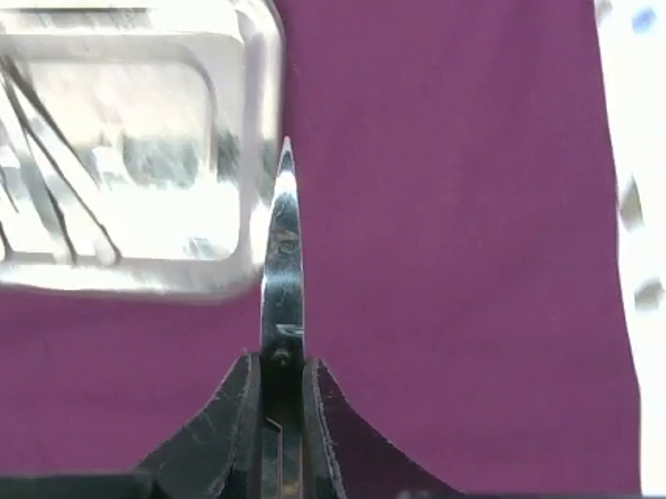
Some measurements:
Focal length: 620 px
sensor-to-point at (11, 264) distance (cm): 32.8
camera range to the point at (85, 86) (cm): 33.0
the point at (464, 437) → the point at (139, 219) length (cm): 20.6
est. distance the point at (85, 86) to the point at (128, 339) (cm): 13.9
